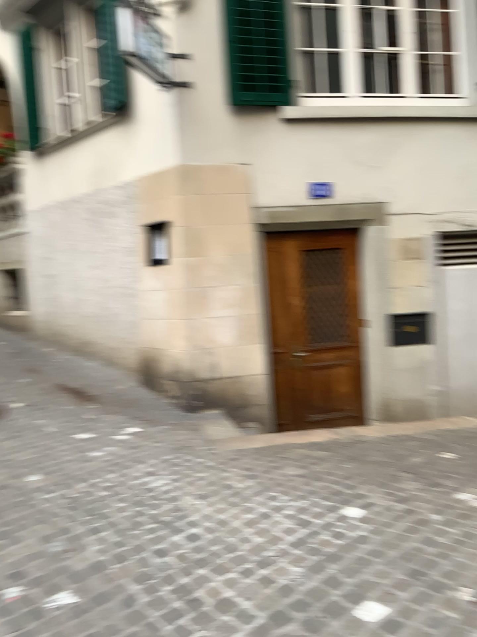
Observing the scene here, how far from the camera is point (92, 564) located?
2.43 m

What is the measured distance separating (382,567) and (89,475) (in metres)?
1.96

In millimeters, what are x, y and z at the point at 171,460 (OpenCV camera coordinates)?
(-458, 1031, 3686)

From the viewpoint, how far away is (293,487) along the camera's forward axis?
10.3 feet

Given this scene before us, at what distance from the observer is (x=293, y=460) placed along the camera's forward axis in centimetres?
363

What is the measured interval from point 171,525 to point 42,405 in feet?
8.82

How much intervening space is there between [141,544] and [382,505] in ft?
4.21

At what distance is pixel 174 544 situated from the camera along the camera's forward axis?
2.55m

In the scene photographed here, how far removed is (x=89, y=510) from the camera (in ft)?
9.71

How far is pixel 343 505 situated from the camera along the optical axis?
9.45ft

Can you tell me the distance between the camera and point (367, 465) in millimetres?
3494

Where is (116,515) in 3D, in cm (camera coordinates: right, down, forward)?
(-66, 110, 289)

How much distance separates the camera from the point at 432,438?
4.07m

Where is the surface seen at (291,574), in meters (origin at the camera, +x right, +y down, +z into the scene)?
(0.23, 1.12, 2.26)

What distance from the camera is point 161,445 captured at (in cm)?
403
